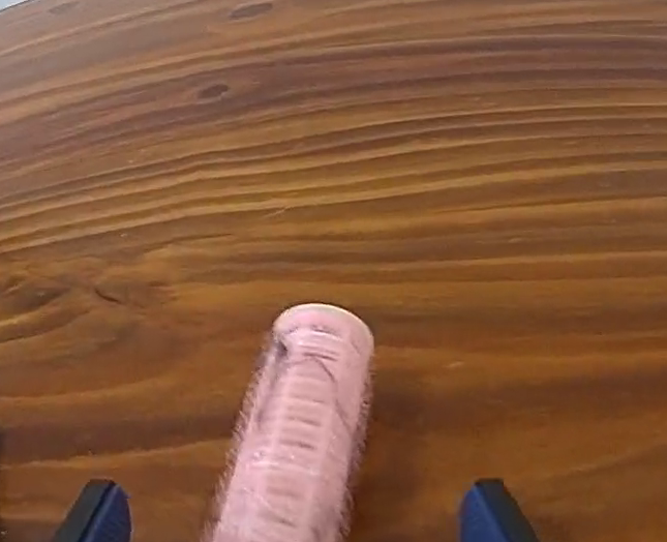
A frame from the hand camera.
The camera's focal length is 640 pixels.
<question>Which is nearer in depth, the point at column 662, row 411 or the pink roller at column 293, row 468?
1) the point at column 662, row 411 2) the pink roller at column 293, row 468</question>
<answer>2) the pink roller at column 293, row 468</answer>
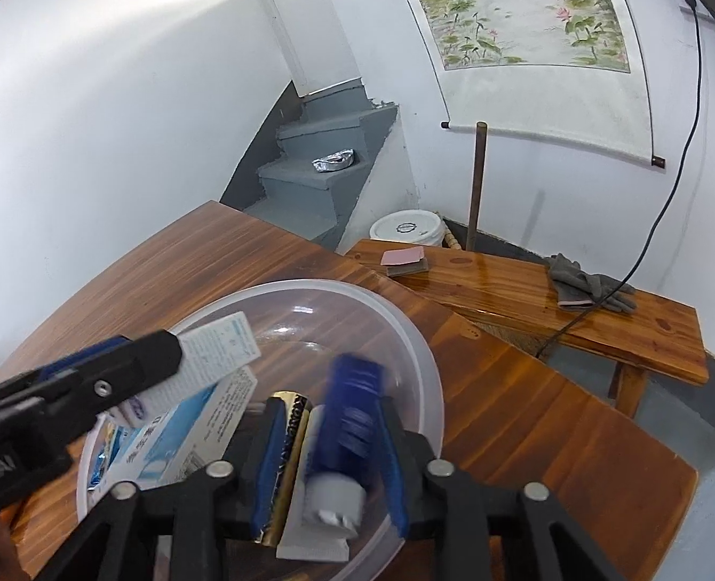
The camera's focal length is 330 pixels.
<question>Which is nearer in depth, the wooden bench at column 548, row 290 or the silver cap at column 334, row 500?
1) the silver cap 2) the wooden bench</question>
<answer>1) the silver cap</answer>
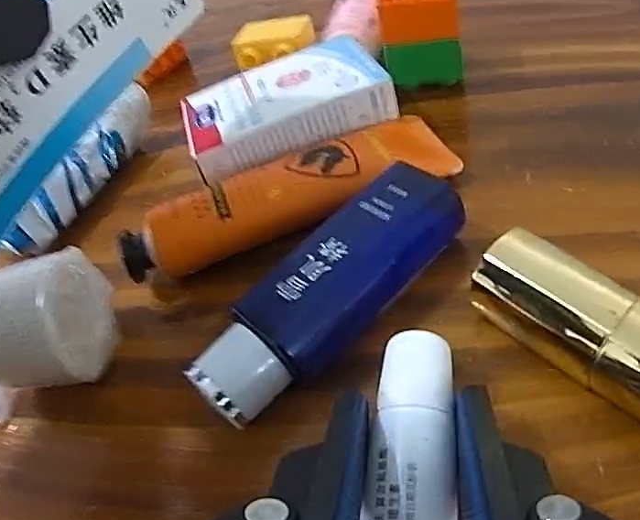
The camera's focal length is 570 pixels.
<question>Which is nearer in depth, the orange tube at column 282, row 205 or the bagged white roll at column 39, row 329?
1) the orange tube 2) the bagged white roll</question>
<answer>2) the bagged white roll</answer>
